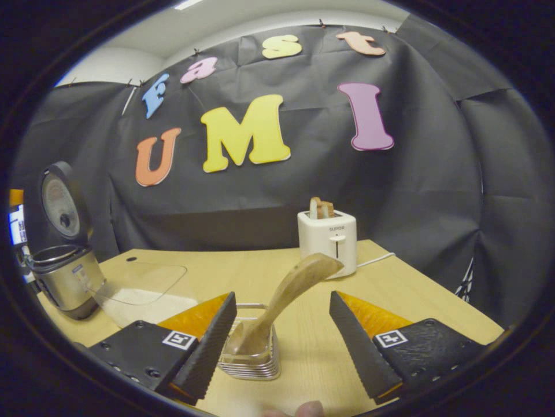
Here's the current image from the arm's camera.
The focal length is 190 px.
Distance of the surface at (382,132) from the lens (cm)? 55.0 centimeters
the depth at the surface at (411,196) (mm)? 559 millimeters
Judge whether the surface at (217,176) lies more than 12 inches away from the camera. Yes
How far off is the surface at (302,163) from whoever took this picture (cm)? 62.6 centimeters
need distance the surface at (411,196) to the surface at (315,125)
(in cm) 44.0 centimeters
